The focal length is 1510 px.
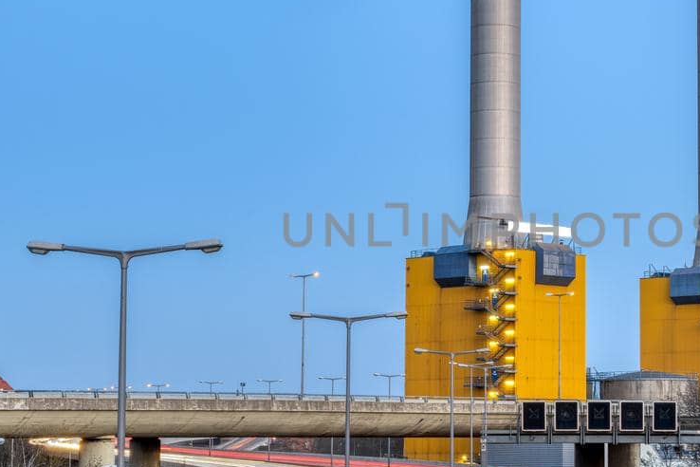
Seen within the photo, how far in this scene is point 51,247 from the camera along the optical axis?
96.2ft

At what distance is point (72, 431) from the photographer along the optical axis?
75.8 m

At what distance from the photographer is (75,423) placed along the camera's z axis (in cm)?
7488

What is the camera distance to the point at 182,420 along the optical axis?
8047cm

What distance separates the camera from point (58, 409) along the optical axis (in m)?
73.6

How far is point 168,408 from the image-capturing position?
79590 mm

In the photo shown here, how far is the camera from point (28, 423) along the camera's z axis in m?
73.1
